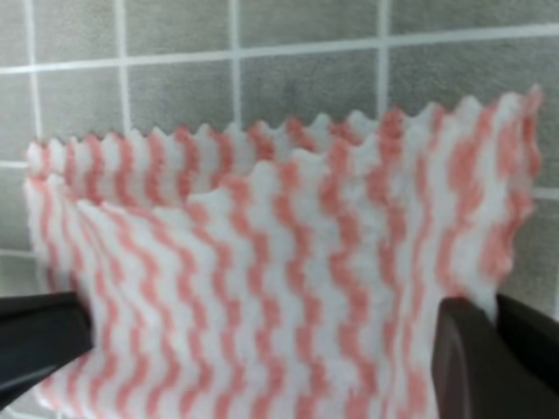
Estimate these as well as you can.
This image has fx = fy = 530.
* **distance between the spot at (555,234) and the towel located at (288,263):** 7 cm
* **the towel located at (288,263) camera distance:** 16 cm
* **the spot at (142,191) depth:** 18 cm
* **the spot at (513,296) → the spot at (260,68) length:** 10 cm
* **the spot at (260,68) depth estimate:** 17 cm
